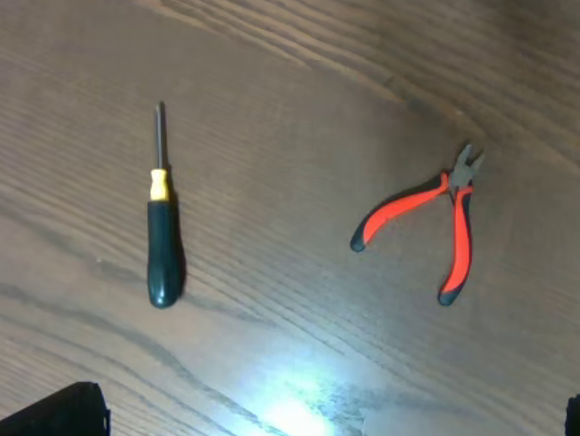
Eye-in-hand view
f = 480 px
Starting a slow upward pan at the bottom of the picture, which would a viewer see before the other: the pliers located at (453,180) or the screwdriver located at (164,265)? The screwdriver.
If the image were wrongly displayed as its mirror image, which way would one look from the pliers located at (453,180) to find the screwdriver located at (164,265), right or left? Right.
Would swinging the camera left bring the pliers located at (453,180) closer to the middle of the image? No.
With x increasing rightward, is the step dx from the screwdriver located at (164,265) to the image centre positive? Yes.
